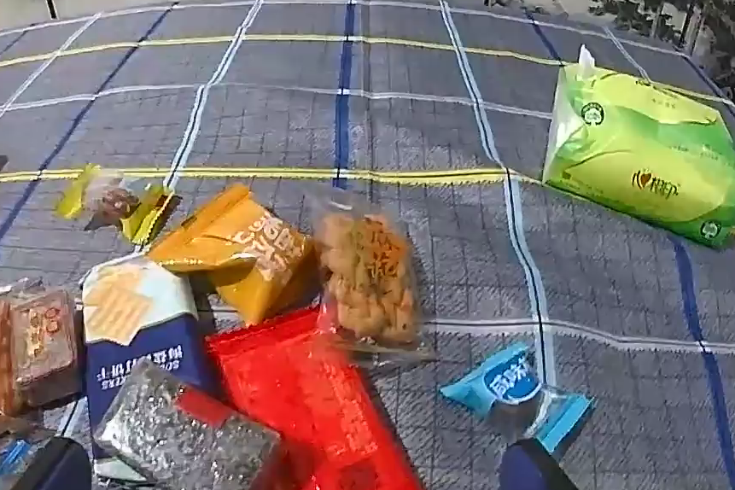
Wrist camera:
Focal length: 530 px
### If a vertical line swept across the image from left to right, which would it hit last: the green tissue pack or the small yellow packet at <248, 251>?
The green tissue pack

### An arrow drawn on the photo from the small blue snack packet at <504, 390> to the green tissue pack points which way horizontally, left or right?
Right

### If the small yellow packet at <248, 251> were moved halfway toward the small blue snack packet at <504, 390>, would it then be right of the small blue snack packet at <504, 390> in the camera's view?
No

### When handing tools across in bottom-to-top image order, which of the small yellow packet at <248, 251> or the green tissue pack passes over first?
The small yellow packet

